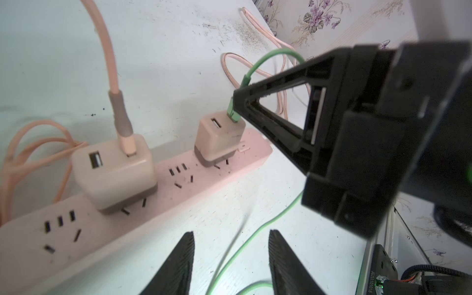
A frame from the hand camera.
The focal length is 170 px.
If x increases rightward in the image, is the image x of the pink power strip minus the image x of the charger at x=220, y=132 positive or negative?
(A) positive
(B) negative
(B)
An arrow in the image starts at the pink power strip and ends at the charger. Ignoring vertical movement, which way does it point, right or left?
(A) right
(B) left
(A)
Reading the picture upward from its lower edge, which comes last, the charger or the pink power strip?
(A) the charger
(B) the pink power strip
(A)
